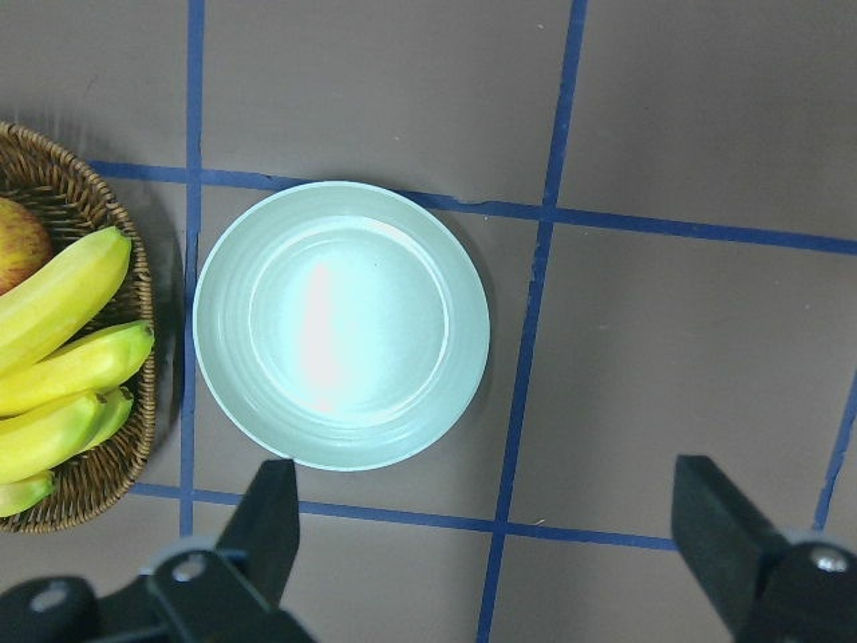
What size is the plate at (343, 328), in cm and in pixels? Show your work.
Actual size ≈ 19.6 cm
Edge pixels: (193, 325), (489, 325)
Apparent size = 489 − 193 = 296 px
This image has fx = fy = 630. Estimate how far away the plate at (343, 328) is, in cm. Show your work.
Depth = focal length × actual size / apparent size = 630 × 19.6 / 296 = 41.7 cm
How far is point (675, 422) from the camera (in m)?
0.46
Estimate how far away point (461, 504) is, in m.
0.47
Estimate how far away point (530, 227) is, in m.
0.42
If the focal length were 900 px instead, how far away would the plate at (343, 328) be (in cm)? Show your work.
Depth = focal length × actual size / apparent size = 900 × 19.6 / 296 = 59.6 cm
